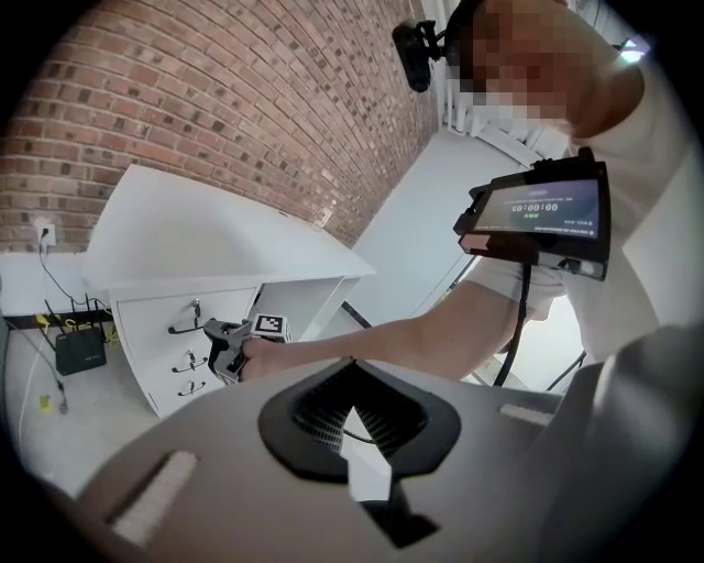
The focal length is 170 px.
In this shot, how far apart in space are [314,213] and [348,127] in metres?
0.644

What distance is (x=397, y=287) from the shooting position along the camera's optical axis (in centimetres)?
185.7

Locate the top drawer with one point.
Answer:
[166, 309]

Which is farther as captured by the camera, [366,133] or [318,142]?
[366,133]

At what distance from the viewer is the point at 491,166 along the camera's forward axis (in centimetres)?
134.8

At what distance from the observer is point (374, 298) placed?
6.470 ft

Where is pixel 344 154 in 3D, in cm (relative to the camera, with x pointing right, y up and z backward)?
(-4.8, 86.2, -98.5)

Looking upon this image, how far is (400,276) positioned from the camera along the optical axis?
1.837 meters

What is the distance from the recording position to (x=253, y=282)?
1.187ft

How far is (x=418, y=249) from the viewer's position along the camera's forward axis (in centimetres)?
174.6

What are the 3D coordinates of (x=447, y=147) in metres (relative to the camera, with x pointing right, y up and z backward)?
(1.148, 1.591, -1.526)

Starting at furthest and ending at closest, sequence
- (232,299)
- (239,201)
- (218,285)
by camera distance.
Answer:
(239,201), (232,299), (218,285)

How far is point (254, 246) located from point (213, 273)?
177 mm

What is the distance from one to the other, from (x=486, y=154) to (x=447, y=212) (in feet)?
3.140

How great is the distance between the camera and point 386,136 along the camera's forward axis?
1.106 meters

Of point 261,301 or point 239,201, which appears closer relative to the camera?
point 239,201

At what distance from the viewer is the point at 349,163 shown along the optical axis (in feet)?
3.504

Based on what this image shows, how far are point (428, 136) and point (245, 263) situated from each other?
2.315 m
